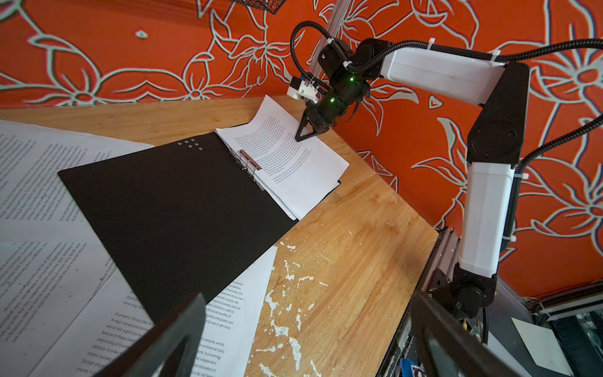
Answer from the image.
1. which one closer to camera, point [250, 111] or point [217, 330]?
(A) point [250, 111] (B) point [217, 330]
B
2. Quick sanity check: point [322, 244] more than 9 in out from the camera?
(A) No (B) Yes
B
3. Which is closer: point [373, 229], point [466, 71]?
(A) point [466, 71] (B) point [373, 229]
A
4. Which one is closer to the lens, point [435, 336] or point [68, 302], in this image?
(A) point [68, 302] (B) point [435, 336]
B
